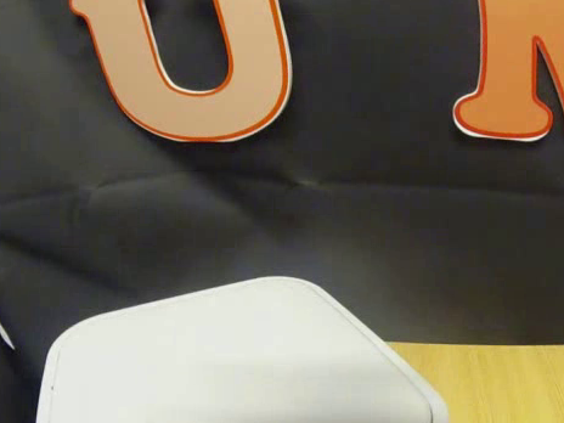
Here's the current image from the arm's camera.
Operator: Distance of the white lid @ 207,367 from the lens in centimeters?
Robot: 21.8
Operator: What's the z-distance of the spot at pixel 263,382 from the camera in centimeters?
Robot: 20.4
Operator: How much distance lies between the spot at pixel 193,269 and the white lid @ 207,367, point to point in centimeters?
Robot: 42.3
